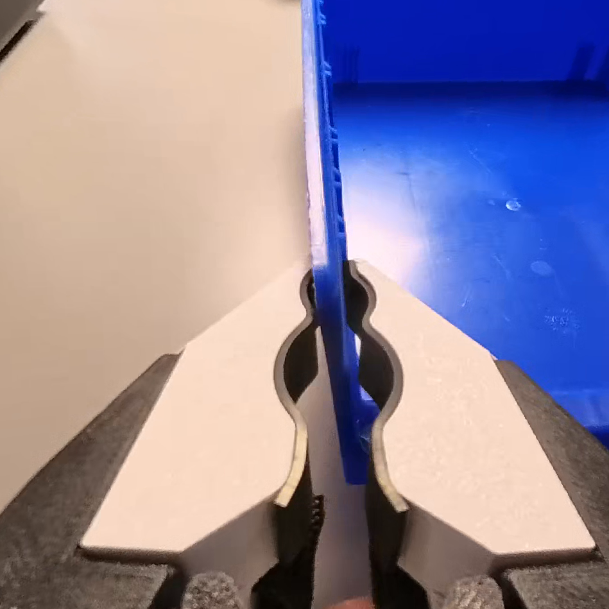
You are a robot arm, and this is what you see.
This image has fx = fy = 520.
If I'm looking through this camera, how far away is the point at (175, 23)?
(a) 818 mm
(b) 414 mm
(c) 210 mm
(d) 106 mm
b
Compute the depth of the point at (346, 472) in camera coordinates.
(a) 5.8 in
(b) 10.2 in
a
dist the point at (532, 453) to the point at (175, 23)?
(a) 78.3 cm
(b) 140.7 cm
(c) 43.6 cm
c
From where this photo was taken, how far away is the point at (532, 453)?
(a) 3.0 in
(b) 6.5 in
a
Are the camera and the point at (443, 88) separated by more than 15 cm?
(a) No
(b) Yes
b
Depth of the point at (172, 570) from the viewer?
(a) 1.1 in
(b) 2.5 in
b
